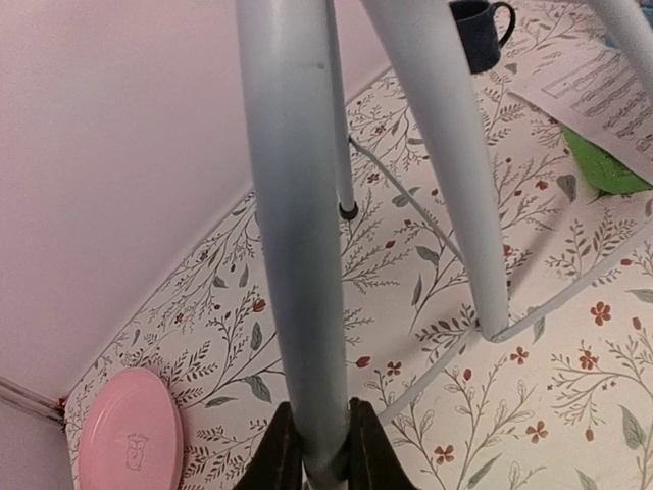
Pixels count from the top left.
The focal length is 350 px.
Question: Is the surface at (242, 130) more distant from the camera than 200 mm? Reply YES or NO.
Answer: YES

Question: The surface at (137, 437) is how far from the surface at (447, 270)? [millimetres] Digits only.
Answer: 370

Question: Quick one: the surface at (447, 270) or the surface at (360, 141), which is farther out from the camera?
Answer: surface at (360, 141)

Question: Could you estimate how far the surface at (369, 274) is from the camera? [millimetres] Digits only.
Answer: 308

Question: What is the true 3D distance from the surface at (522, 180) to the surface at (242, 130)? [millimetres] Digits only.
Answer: 371

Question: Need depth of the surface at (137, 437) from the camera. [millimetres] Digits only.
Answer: 310

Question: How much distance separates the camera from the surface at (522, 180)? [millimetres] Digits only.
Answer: 282

